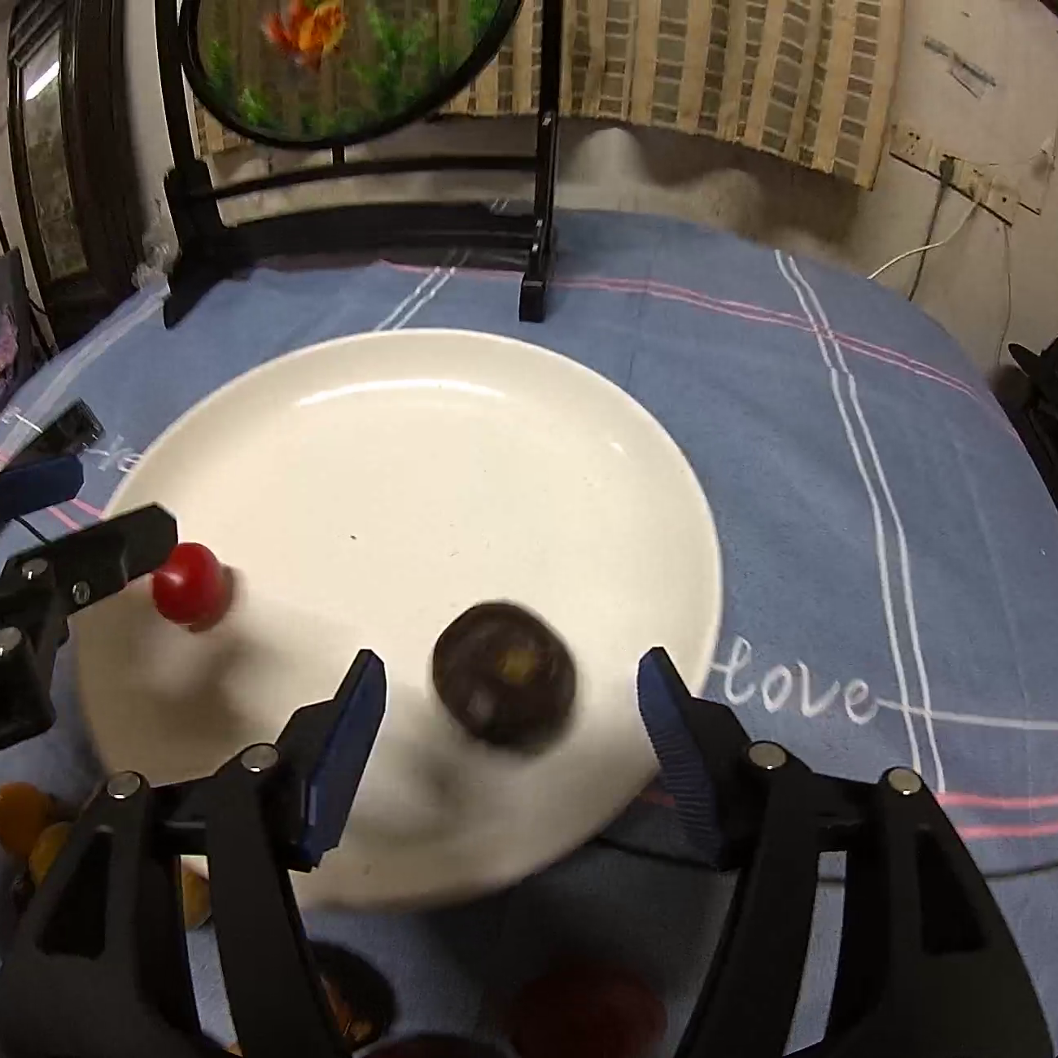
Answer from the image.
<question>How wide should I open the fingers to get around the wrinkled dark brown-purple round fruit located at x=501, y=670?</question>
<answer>Roughly 4.6 centimetres.</answer>
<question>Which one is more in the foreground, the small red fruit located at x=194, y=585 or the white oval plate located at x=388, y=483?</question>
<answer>That's the small red fruit.</answer>
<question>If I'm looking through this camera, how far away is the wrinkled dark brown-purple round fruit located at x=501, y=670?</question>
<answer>13.9 centimetres.</answer>
